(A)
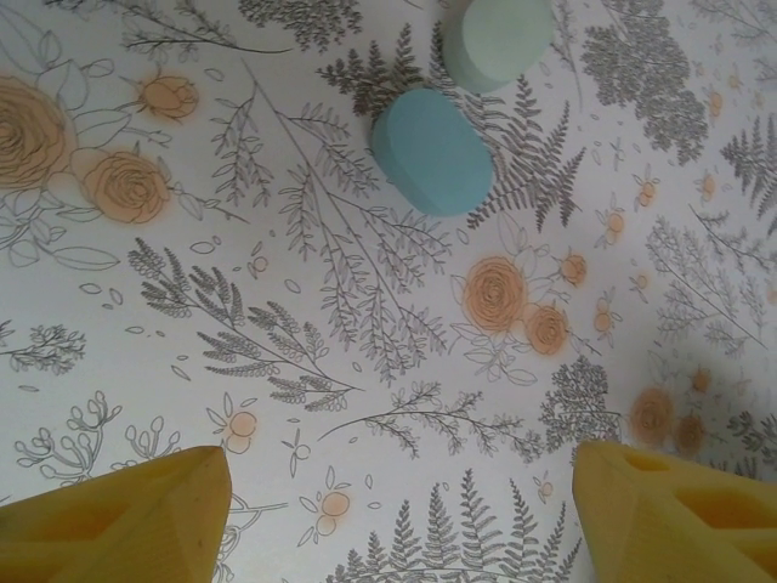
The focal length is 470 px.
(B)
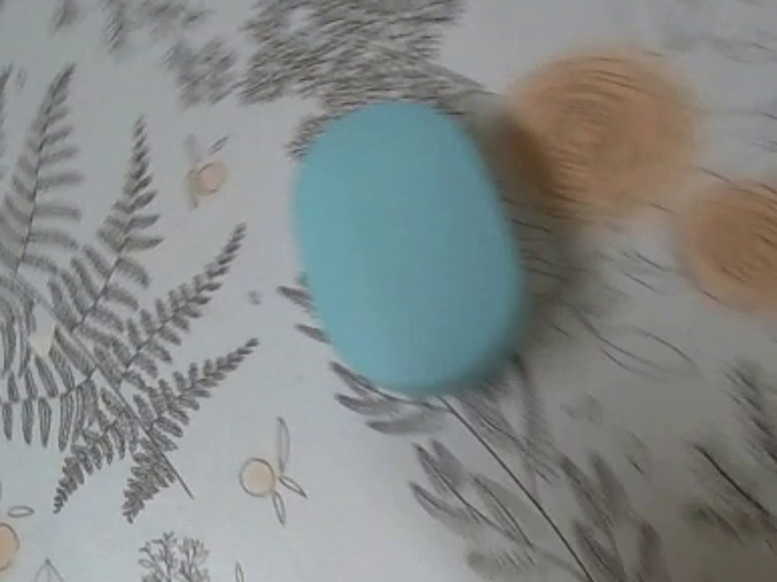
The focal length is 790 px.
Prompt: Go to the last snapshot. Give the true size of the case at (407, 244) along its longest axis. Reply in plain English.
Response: Around 5.9 cm long.

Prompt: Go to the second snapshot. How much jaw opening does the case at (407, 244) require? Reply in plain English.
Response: It's about 4.1 cm across.

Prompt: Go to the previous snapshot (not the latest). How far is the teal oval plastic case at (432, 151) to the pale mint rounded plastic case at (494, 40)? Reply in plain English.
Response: My estimate is 6.5 cm.

